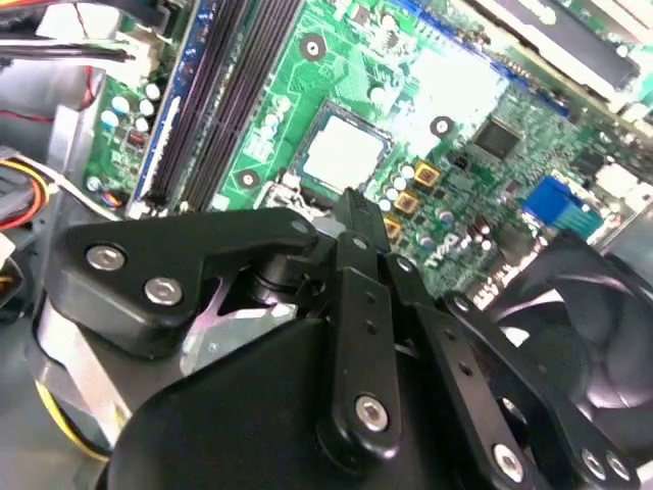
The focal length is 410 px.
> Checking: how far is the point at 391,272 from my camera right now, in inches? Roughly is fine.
5 in from the camera.
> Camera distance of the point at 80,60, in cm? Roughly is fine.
Approximately 15 cm.
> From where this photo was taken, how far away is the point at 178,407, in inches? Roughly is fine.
2 in, roughly.
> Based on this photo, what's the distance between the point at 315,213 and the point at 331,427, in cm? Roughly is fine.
That's roughly 17 cm.
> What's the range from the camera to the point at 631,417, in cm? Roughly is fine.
It's 13 cm away.
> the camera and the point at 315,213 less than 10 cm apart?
nope
